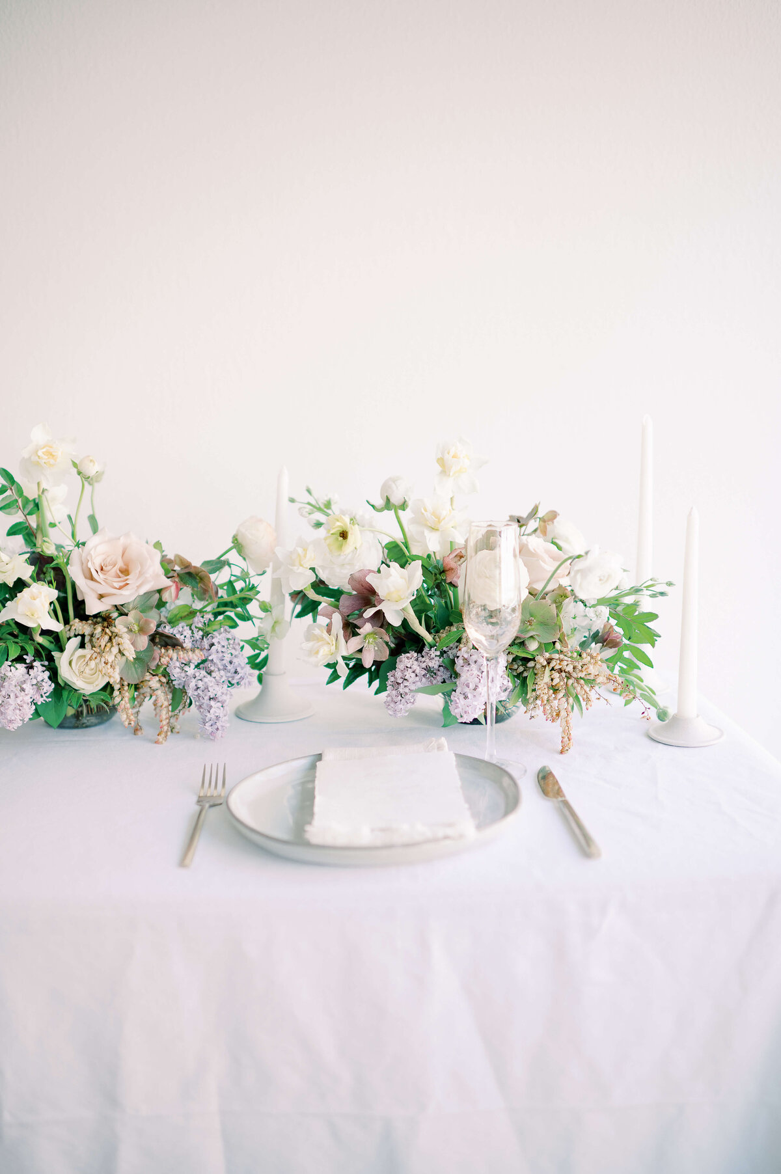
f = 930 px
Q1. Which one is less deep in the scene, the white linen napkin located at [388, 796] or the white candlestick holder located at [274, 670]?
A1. The white linen napkin

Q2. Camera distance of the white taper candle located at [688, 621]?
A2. 98.1 centimetres

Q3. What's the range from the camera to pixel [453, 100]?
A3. 152.0 centimetres

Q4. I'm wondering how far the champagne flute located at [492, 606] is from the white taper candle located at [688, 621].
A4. 24.3 centimetres

